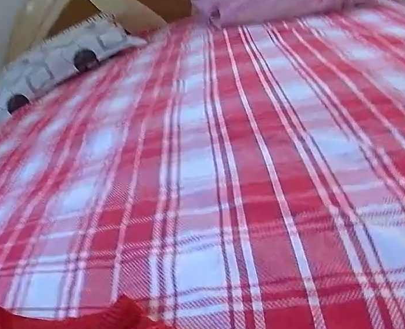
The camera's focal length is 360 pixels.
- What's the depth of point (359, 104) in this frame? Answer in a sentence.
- The depth at point (359, 104) is 46 cm.
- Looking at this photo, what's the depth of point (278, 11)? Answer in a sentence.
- Along the camera's viewing axis, point (278, 11) is 97 cm out.
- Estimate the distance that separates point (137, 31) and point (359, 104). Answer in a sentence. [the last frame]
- A string stretched from point (137, 31) to point (359, 104) would measure 126 cm.
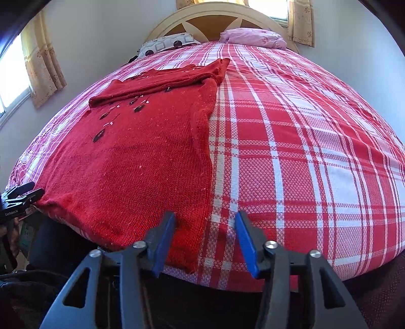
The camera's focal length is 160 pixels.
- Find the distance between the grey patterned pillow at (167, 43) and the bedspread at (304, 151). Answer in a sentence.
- Going straight from the grey patterned pillow at (167, 43) to the bedspread at (304, 151) covers 155 cm.
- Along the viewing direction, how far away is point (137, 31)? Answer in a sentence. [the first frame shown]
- Looking through the camera, point (137, 31) is about 150 cm away.
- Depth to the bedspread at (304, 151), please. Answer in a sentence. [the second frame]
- The camera sees the bedspread at (304, 151) at a depth of 15 cm.
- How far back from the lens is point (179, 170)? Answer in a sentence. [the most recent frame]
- The camera sees point (179, 170) at a depth of 14 cm.
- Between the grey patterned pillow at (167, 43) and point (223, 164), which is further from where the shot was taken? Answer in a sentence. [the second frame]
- Between point (223, 164) and the grey patterned pillow at (167, 43), the more distant from the lens is the grey patterned pillow at (167, 43).
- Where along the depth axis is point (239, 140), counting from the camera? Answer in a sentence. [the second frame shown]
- The distance between the lens and point (239, 140) is 16 cm.
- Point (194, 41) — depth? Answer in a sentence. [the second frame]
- By my estimate, point (194, 41) is 105 cm from the camera.
